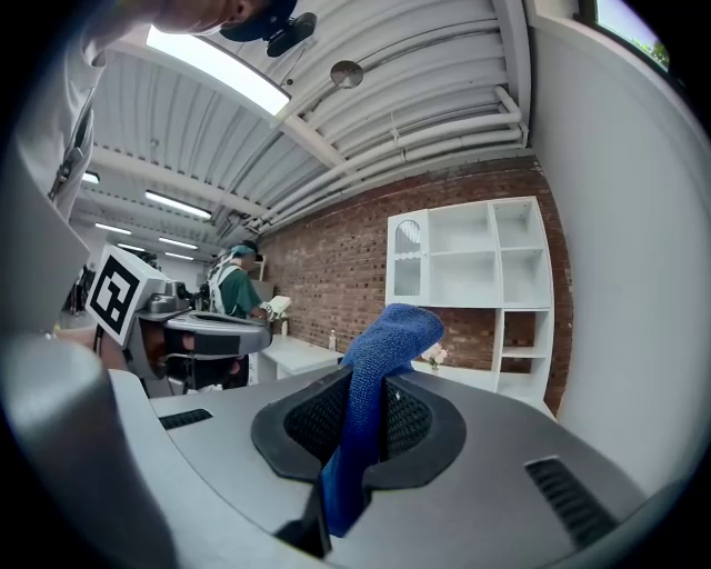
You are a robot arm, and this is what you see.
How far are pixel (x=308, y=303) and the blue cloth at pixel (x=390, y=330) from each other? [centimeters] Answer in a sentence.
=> The estimated distance from the blue cloth at pixel (x=390, y=330) to pixel (x=308, y=303) is 209.9 centimeters.
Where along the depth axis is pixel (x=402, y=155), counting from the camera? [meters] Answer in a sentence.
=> The depth of pixel (x=402, y=155) is 1.228 meters.
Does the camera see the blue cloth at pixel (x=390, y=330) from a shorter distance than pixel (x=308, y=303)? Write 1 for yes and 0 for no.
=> 1
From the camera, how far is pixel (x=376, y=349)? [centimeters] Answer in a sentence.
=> The range from the camera to pixel (x=376, y=349) is 9.5 centimeters.
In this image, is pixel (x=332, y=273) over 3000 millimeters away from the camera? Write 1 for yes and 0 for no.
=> 0
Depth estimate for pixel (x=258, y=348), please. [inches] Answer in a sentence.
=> The z-distance from the camera to pixel (x=258, y=348) is 6.0 inches.
